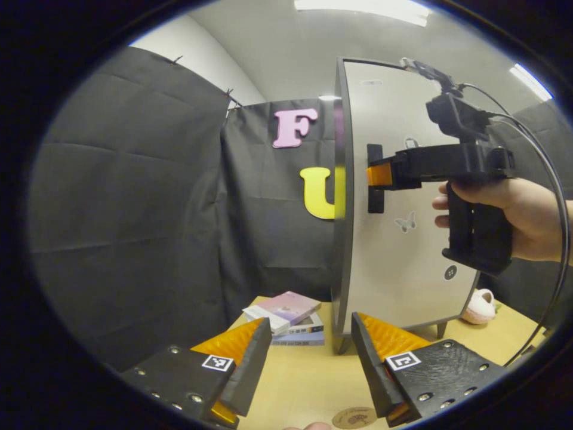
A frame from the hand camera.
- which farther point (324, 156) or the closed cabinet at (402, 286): point (324, 156)
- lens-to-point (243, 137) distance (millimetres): 1117
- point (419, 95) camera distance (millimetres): 319
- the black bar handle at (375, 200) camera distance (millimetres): 347
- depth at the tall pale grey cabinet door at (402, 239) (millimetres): 349
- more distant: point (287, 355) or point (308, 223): point (308, 223)
